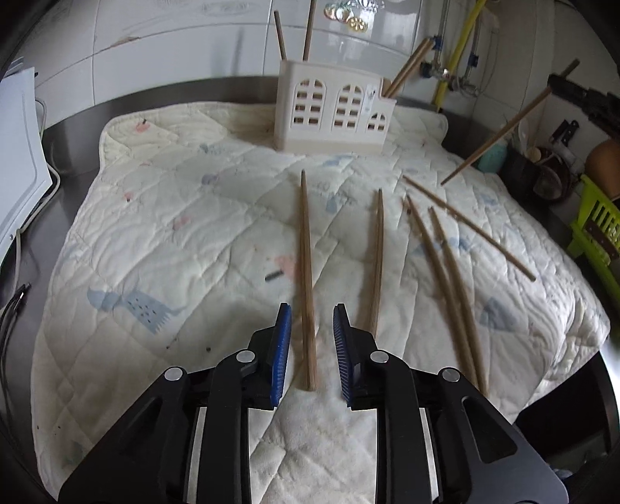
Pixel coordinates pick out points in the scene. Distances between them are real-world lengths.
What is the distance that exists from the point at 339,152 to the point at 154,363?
362 millimetres

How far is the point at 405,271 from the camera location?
0.621 ft

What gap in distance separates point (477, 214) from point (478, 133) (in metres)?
0.50

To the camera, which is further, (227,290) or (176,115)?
(176,115)

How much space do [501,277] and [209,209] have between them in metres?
0.31

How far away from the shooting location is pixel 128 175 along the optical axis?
9.94 inches

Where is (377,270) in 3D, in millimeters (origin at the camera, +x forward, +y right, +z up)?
(183, 50, -15)

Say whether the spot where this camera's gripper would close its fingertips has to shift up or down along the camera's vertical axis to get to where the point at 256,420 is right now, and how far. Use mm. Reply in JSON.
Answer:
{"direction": "down", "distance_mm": 51}

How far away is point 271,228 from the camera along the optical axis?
0.20 m

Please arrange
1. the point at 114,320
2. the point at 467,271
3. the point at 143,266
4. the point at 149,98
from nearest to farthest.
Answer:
1. the point at 114,320
2. the point at 143,266
3. the point at 467,271
4. the point at 149,98

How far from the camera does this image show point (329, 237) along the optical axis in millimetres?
205

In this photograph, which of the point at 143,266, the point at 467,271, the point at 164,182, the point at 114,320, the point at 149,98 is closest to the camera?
the point at 114,320

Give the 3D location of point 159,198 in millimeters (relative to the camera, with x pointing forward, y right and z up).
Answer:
(218, -168, 58)

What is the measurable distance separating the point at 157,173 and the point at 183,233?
0.492ft

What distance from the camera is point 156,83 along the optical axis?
270mm

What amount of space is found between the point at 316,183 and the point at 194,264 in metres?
0.17

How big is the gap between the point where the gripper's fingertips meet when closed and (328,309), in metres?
0.03

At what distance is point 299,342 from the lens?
134mm

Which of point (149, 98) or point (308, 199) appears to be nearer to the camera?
point (308, 199)

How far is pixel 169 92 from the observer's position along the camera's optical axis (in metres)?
0.28

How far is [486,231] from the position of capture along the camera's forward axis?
261 millimetres

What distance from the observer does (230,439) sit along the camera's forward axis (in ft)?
0.14

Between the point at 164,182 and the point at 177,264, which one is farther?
the point at 164,182

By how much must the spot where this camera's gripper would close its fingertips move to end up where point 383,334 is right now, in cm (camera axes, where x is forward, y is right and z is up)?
(1.4, 4.6, -2.0)

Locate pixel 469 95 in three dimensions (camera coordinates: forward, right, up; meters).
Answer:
(0.429, 0.415, 0.412)

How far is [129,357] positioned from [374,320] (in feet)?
0.52

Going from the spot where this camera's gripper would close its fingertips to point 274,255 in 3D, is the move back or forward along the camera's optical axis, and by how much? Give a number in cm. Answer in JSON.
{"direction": "forward", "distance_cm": 5.0}
